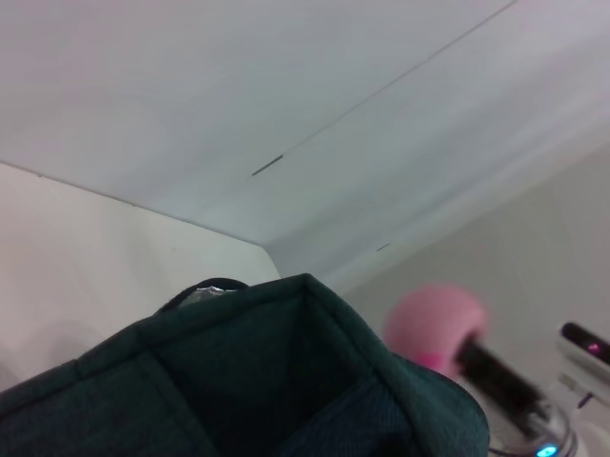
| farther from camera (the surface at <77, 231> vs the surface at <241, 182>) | The surface at <241, 182>. |
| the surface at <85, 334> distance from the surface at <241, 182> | 28.8 cm. |
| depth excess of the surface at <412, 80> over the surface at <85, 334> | 19.6 cm. |
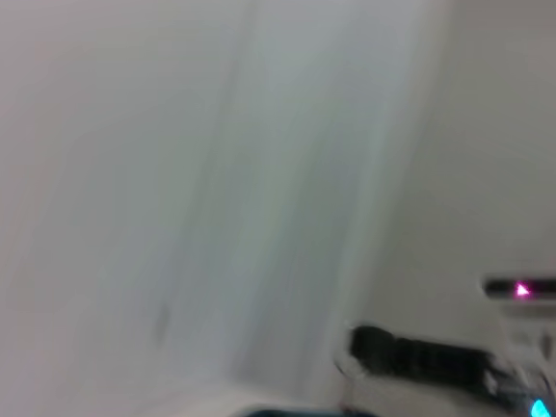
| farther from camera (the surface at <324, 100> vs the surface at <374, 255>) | The surface at <374, 255>. |
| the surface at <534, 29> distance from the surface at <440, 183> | 42.0 cm. |
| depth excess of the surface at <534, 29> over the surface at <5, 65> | 102.8 cm. |
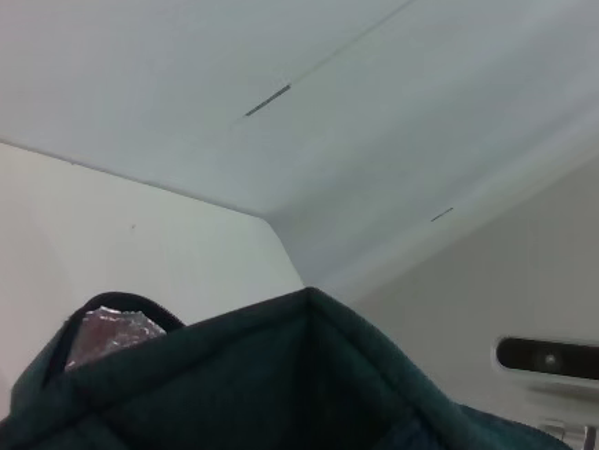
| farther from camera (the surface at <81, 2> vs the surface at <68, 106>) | The surface at <68, 106>. |
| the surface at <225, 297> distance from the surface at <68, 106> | 24.0 cm. |
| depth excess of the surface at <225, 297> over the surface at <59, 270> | 19.7 cm. |
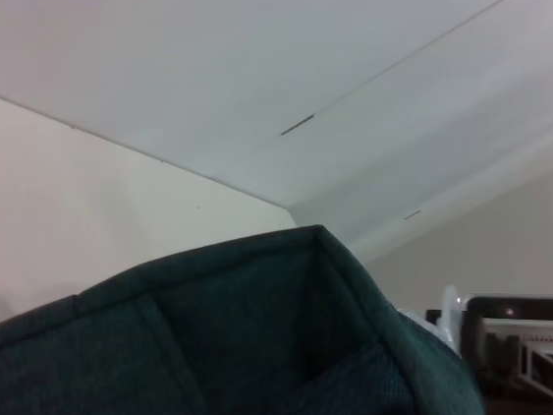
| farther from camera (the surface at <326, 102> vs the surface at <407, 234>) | The surface at <407, 234>. |
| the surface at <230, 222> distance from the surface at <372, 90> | 21.8 cm. |
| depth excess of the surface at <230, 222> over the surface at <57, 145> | 23.1 cm. |
